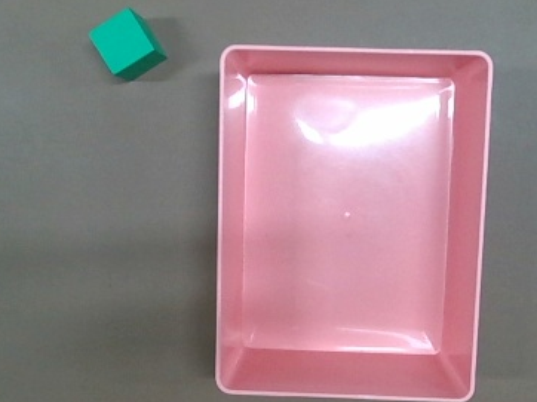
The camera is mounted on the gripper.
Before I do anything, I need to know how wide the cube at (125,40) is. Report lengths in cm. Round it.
6 cm
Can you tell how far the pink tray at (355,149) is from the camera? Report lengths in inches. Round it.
24 in
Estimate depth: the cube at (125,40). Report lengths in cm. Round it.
56 cm
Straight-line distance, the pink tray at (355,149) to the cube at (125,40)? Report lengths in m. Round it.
0.26 m
